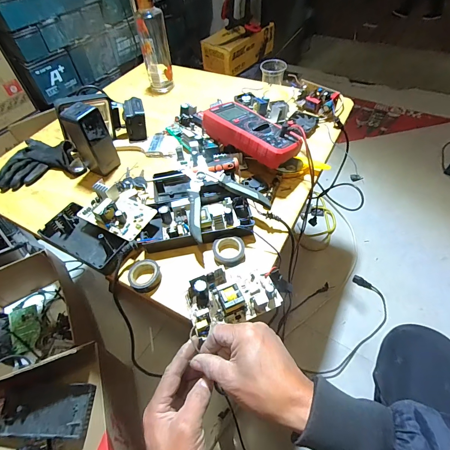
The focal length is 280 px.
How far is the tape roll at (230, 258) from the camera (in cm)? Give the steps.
Endpoints: (212, 249), (245, 249)
True size ≈ 5.2 cm
Size in the image = 245 - 212 = 33 px
Depth = focal length × true size / size in the image = 280 × 5.2 / 33 = 44.1 cm
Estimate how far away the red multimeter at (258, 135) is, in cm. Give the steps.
Endpoints: (205, 110), (294, 156)
True size ≈ 18.9 cm
Size in the image = √((294 - 205)² + (156 - 110)²) = 100 px
Depth = focal length × true size / size in the image = 280 × 18.9 / 100 = 52.9 cm
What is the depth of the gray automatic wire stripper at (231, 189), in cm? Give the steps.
Endpoints: (190, 234), (266, 196)
True size ≈ 14.2 cm
Size in the image = √((266 - 190)² + (234 - 196)²) = 85 px
Depth = focal length × true size / size in the image = 280 × 14.2 / 85 = 46.8 cm
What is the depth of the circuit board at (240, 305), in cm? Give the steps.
Endpoints: (190, 335), (280, 293)
True size ≈ 13.6 cm
Size in the image = √((280 - 190)² + (335 - 293)²) = 99 px
Depth = focal length × true size / size in the image = 280 × 13.6 / 99 = 38.5 cm
